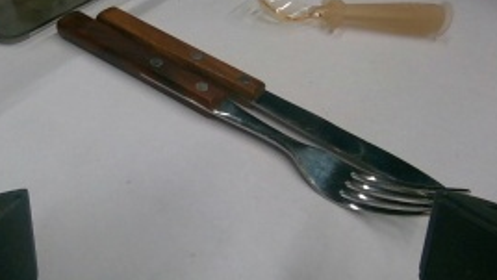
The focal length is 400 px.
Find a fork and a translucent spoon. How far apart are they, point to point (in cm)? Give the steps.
Fork: at (347, 182), depth ≈ 16.7 cm
Translucent spoon: at (408, 19), depth ≈ 25.2 cm
Gap in the image plane ≈ 12.4 cm
Depth gap = 25.2 − 16.7 = 8.5 cm
Distance = √(gap in the image plane² + depth gap²) = √(12.4² + 8.5²) = 15.0 cm
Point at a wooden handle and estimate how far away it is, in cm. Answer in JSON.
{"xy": [247, 88], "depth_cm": 19.1}
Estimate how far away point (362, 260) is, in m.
0.149
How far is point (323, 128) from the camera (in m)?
0.183
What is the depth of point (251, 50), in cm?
22.7
